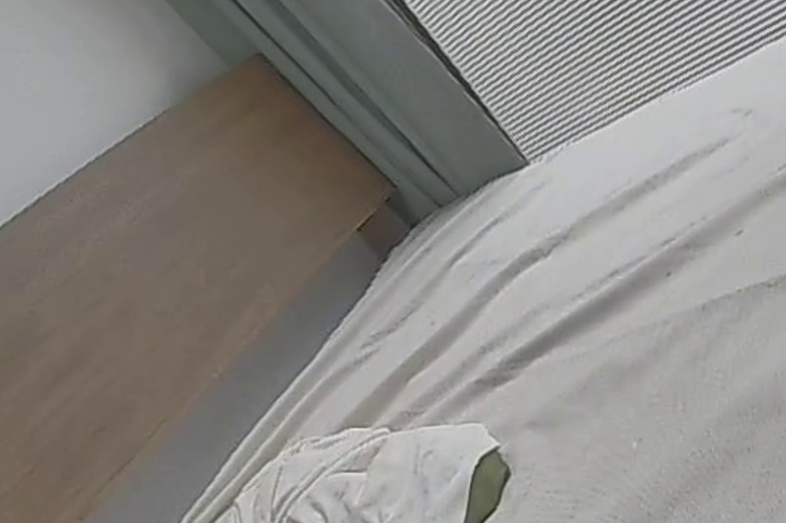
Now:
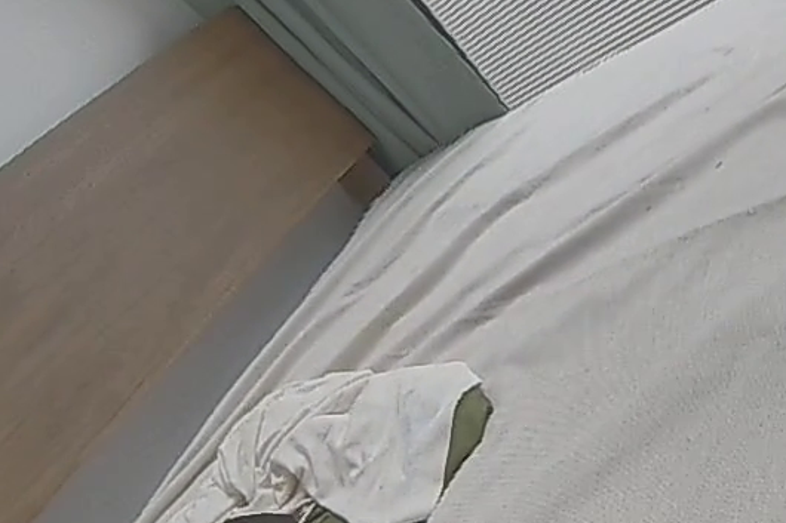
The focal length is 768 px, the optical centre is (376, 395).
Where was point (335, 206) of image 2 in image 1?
[353, 256]
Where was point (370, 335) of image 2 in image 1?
[386, 390]
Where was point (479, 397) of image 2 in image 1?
[497, 461]
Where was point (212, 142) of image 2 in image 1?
[233, 189]
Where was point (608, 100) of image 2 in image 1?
[627, 157]
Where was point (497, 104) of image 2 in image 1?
[516, 157]
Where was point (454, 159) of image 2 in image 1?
[473, 211]
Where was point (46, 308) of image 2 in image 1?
[64, 351]
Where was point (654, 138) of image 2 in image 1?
[674, 200]
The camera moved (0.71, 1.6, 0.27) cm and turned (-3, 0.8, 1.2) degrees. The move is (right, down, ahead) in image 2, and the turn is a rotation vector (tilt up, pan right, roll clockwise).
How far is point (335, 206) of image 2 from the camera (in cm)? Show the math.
Match in image 1: (353, 256)
Lens distortion: small
Without the rotation = (353, 256) rotated by (3, -0.8, -1.2) degrees = (339, 215)
Disparity in y = 215 − 206 = 9 px, too small to triangulate
Depth ≈ 145.3 cm
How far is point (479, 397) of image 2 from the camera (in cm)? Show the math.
Match in image 1: (497, 461)
Lens distortion: small
Without the rotation = (497, 461) rotated by (3, -0.8, -1.2) degrees = (487, 418)
Disparity in y = 418 − 397 = 21 px
Pixels from centre = 418 − 395 = 23 px
Depth = (focal length × move down − pixels from centre × move ahead) ÷ disparity = (768 × 1.6 − 23 × 0.27) ÷ 21 = (1228.8 − 6.21) ÷ 21 = 1222.59 ÷ 21 = 58.2 cm
